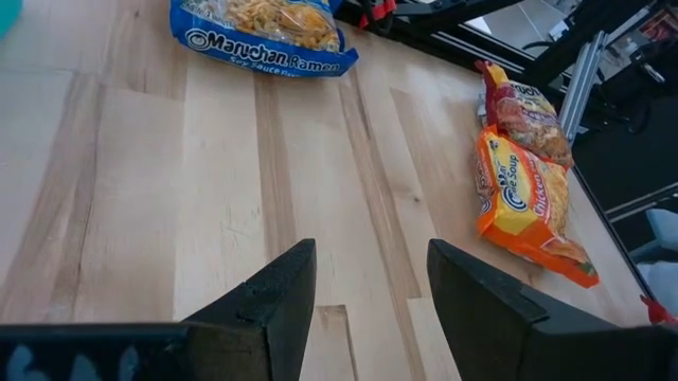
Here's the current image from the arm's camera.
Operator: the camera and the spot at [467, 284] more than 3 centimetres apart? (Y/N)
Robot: Y
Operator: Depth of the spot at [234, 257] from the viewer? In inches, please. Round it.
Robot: Around 7 inches.
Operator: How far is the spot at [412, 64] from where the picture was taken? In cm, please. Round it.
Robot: Around 36 centimetres.
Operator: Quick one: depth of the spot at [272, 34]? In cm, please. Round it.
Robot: About 22 centimetres.
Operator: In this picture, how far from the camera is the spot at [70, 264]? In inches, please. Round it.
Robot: It's 5 inches away.
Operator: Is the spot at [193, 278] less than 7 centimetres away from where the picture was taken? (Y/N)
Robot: N
